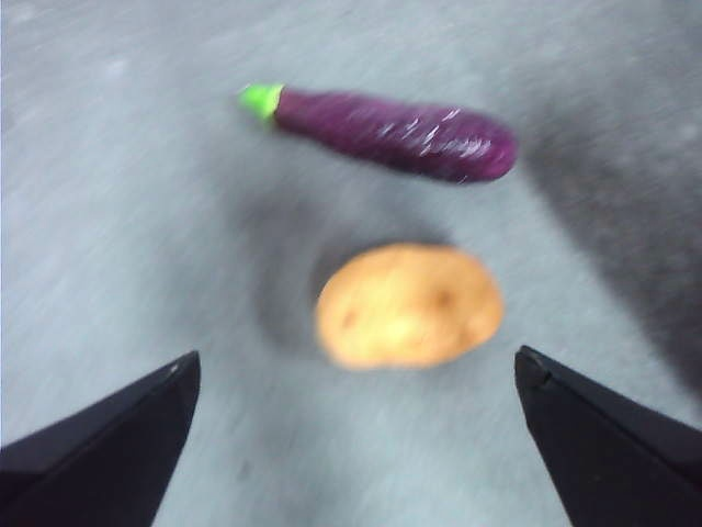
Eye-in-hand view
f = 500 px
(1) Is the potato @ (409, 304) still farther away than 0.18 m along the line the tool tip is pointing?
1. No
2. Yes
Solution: 1
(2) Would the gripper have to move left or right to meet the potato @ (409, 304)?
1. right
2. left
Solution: 1
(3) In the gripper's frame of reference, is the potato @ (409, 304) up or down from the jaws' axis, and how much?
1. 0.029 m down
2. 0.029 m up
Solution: 1
